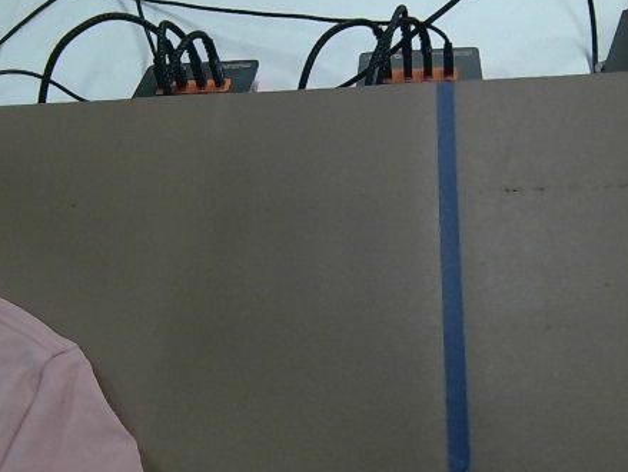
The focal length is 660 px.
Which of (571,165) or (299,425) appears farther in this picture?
(571,165)

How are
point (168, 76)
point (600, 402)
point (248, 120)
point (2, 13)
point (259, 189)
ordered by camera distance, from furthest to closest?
point (2, 13) > point (168, 76) > point (248, 120) > point (259, 189) > point (600, 402)

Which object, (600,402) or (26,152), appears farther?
(26,152)

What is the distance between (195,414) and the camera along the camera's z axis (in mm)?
319

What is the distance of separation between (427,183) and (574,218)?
0.262 feet

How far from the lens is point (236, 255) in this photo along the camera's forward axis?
0.360 metres

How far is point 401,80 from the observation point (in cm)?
49.2

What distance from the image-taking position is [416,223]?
0.354 metres

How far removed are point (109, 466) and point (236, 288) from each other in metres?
0.106

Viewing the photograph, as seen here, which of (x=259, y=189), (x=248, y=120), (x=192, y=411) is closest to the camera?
(x=192, y=411)

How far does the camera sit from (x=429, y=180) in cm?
36.6

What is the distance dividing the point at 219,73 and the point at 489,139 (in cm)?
22.8

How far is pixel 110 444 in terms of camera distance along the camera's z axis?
0.318 metres

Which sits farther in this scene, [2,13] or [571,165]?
[2,13]

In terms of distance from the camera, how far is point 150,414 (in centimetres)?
32.3

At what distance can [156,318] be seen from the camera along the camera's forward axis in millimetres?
348

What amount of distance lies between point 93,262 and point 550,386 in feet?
0.814

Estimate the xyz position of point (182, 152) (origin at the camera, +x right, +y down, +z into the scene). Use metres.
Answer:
(-0.078, -0.049, 0.400)

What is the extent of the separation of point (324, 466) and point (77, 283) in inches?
6.66

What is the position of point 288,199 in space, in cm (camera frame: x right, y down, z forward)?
(-1.4, -2.0, 37.3)

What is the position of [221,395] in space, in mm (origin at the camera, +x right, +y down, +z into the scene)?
(-45, 78, 322)

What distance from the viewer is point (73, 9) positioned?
0.643m

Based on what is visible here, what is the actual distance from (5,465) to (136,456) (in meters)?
0.066
